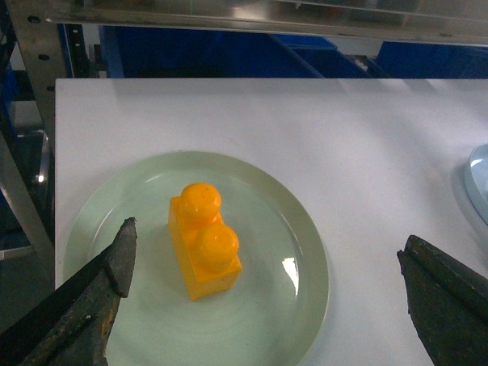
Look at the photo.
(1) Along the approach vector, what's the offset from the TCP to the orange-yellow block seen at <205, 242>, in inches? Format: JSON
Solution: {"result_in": 2.7}
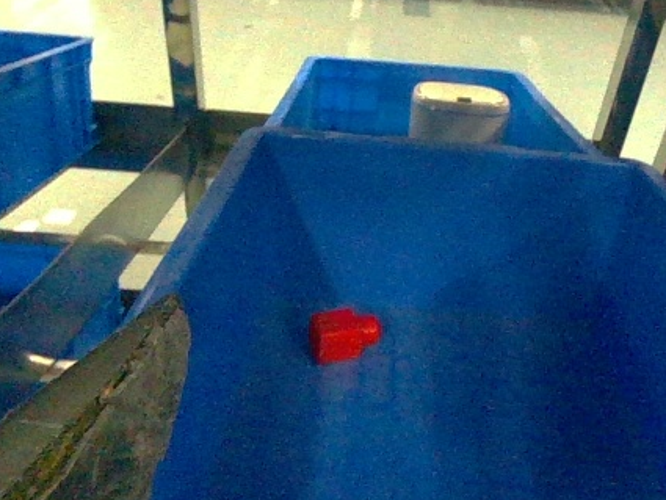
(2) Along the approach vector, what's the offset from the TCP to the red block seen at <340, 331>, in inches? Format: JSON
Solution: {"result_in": 12.1}
